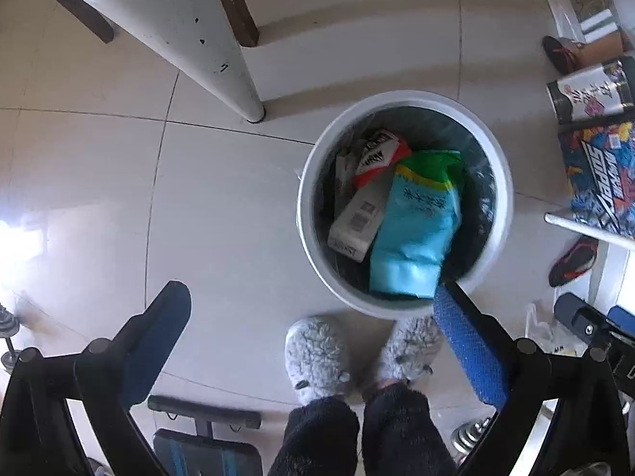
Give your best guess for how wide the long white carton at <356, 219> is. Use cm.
around 4.3 centimeters
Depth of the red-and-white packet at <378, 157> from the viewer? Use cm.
around 33.8 centimeters
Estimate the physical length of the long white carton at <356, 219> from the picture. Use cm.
around 11.1 centimeters
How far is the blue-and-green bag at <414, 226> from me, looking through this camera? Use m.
around 0.317 meters
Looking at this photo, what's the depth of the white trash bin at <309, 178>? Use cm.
around 31.3 centimeters
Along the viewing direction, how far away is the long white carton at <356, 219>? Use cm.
around 33.2 centimeters
